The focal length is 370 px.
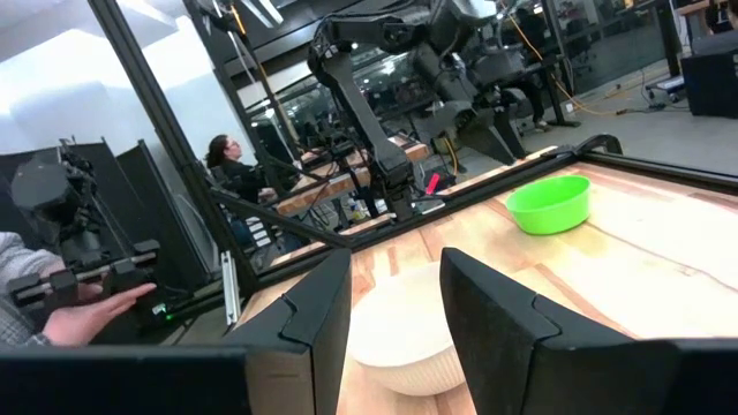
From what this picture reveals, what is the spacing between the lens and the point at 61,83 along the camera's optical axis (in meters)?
2.885

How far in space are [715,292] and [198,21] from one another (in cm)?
227.2

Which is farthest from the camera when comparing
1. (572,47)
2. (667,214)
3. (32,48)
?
(572,47)

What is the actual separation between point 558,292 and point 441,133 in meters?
0.232

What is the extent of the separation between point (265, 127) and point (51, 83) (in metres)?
1.627

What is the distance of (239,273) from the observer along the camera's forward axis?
2.576 ft

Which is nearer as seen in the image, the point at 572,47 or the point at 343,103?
the point at 343,103

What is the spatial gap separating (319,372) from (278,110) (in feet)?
10.910

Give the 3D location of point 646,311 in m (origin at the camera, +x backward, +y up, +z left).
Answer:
(-0.331, -0.093, -0.248)

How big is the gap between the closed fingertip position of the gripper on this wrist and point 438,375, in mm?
211

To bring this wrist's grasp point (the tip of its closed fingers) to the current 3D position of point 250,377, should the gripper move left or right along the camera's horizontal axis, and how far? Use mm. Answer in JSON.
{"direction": "left", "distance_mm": 21}

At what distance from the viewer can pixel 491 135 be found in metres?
0.477

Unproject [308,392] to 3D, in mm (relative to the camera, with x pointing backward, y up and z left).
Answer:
(-57, -28, 9)

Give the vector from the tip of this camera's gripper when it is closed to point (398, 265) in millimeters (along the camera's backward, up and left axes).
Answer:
(-531, -81, -41)

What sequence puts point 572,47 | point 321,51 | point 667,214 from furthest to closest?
point 572,47 → point 321,51 → point 667,214

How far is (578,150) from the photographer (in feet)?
2.420

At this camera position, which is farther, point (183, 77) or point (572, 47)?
point (572, 47)

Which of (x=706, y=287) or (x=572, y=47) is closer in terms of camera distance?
(x=706, y=287)

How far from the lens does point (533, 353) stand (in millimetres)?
60

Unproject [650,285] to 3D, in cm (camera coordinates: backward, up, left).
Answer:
(-35.9, -7.5, -27.3)

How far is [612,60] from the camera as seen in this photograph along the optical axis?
390.2 centimetres

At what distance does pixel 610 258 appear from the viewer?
42.4cm

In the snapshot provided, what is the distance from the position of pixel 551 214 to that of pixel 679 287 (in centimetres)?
18.4

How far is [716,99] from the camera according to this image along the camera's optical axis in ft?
8.642

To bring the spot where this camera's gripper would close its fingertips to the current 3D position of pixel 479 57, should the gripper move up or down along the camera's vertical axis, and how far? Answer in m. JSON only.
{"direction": "up", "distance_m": 0.212}

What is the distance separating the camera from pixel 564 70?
393.7cm

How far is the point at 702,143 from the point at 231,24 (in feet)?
9.506
